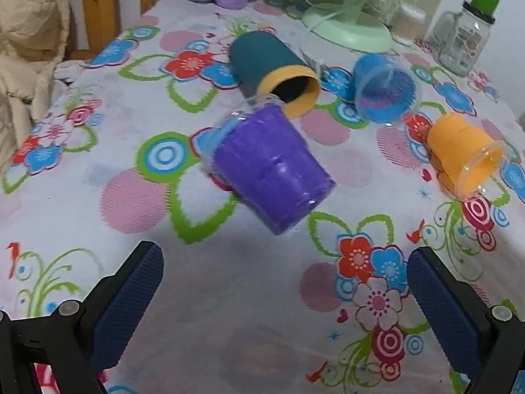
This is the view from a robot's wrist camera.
To look directly at the orange cup at pixel (467, 155), should a person sharing the camera's viewpoint turn left or right?
Answer: Right
If the purple cup at pixel (261, 155) stays put and the orange cup at pixel (467, 155) is nudged sideways toward it, is the orange cup at pixel (467, 155) nudged left or right?
Answer: Left
